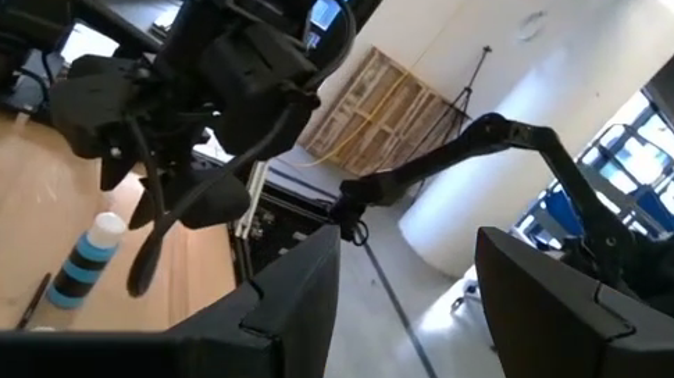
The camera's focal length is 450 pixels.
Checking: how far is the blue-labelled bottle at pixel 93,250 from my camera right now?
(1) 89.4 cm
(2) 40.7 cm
(2) 40.7 cm
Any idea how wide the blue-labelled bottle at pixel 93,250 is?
3.0 cm.
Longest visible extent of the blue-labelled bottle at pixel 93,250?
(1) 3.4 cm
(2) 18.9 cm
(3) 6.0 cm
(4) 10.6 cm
(4) 10.6 cm
